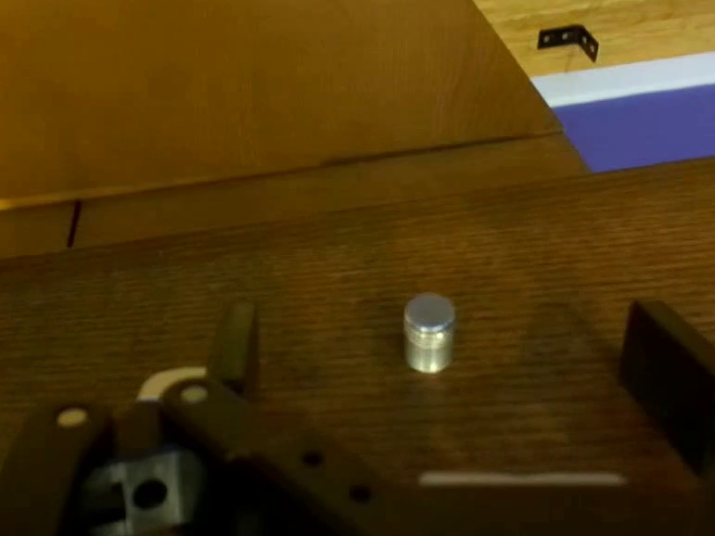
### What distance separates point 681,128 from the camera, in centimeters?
Approximately 145.4 centimeters.

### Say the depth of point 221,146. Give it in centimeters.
Approximately 51.8 centimeters.

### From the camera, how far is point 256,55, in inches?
Approximately 24.7 inches.

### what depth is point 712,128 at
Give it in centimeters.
Approximately 145.4 centimeters.

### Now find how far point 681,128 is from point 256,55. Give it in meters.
Approximately 1.131 meters.

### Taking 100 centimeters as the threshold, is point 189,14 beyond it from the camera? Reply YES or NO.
NO.

